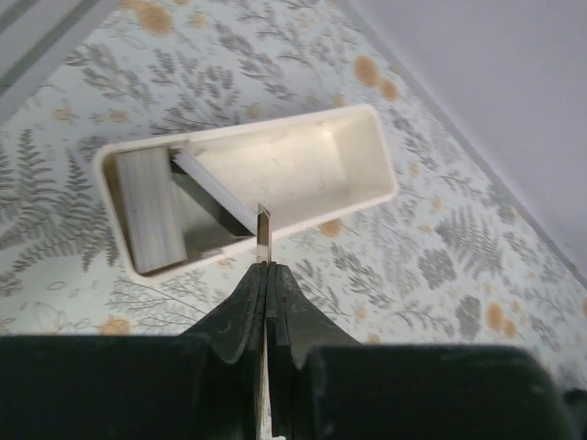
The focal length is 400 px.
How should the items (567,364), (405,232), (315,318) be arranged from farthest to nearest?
1. (567,364)
2. (405,232)
3. (315,318)

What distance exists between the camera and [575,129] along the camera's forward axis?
20.25 inches

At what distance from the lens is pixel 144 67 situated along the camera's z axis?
13.29 inches

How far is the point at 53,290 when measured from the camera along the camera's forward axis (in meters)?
0.28

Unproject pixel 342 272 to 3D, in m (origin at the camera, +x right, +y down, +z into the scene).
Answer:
(0.053, 0.057, 0.430)

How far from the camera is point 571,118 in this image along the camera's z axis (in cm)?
50.4

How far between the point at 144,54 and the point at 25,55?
9.1 centimetres

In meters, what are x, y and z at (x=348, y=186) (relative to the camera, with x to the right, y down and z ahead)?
(0.061, -0.037, 0.440)

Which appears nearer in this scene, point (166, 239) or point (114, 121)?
point (166, 239)

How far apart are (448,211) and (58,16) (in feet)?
1.60

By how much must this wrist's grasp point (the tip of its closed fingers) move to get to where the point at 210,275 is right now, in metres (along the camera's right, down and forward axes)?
(-0.065, 0.029, 0.199)

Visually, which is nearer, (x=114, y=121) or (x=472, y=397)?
(x=472, y=397)

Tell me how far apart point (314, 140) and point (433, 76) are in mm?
231

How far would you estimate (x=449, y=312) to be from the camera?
520mm

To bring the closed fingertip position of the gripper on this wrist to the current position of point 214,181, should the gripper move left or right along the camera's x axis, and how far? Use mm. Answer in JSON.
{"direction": "left", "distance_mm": 51}

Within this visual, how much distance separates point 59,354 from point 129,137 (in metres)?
0.33

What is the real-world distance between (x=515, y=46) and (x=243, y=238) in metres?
0.39

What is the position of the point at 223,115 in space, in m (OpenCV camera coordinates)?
(-0.067, -0.100, 0.374)

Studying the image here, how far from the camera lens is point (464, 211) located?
563 millimetres

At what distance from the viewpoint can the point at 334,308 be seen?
41.8cm

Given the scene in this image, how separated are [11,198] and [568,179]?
0.68 metres

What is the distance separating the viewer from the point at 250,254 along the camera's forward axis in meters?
0.37

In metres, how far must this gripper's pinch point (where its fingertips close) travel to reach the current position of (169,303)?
0.21

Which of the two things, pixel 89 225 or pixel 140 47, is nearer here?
pixel 89 225

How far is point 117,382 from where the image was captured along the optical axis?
0.098ft

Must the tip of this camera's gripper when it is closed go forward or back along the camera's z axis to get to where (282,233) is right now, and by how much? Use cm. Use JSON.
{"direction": "forward", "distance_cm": 17.4}

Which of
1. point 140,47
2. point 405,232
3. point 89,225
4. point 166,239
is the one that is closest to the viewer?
point 166,239
